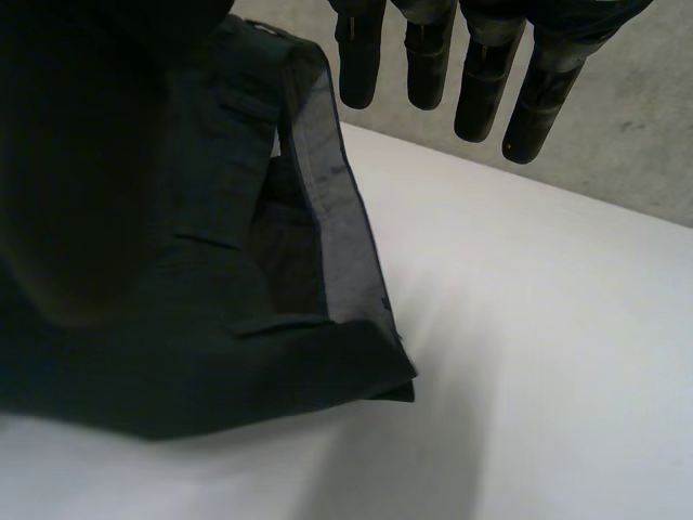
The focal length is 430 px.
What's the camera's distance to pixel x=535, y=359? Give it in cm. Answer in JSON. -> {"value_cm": 29.3}
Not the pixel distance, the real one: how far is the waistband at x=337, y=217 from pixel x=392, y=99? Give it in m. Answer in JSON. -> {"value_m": 0.426}
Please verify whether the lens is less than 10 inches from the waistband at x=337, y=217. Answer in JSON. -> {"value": false}
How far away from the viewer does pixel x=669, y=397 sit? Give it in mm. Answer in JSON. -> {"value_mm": 290}
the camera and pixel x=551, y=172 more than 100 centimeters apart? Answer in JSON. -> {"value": false}
